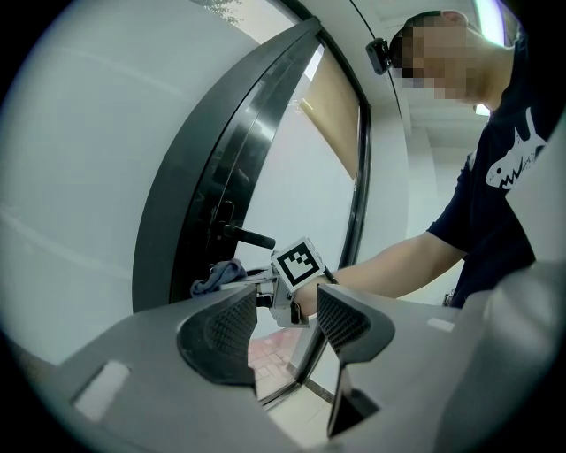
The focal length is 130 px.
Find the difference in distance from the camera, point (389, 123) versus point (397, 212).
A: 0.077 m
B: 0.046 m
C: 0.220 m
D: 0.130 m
D: 0.130 m
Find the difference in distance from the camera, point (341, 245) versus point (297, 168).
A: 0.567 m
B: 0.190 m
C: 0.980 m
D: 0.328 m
D: 0.328 m
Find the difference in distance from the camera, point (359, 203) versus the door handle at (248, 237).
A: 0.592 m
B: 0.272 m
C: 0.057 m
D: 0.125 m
A: 0.592 m
